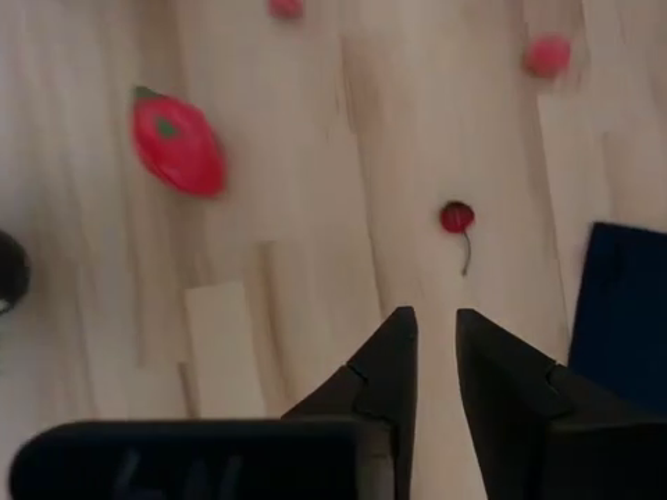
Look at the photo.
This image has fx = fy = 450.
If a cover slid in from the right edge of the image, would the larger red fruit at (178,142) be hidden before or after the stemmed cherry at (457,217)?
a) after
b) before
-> a
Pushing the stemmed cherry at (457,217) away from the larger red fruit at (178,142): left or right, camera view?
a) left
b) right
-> b
